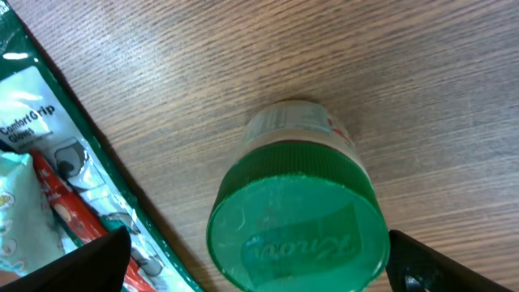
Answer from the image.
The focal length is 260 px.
Prompt: Would an on-camera flash light the green-lidded jar near (298, 238) more strongly than the green packet near (44, 124)?
Response: Yes.

Prompt: Trimming the image upward from its lower edge, which of the green-lidded jar near (298, 238) or the green packet near (44, 124) is the last to be trimmed off?
Response: The green packet.

Prompt: To shove the green packet near (44, 124) toward the middle of the image, which side of it do you press on, right or left?
Response: Left.

Prompt: Suppose a sound pulse were emitted from the camera. Which would it hit sooner, the green packet near (44, 124) or the green-lidded jar near (298, 238)?
Response: The green-lidded jar.

Prompt: After exchanging the two side halves of this picture, would the left half contain the green packet near (44, 124)?
Response: No.

